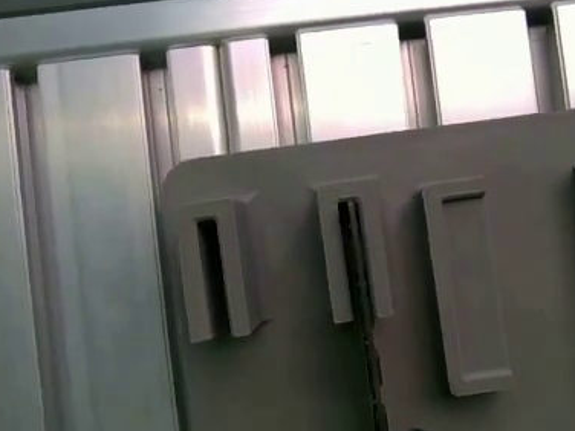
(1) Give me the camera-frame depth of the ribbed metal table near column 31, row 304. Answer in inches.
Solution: 7.4 in.
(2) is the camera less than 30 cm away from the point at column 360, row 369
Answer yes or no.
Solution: Yes.
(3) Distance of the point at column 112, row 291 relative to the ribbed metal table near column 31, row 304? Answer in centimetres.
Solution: 2.5 cm.
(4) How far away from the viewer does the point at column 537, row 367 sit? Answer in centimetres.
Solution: 16.9 cm.
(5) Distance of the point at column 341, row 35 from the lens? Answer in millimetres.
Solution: 184 mm.
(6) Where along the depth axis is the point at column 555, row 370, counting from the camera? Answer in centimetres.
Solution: 16.8 cm.
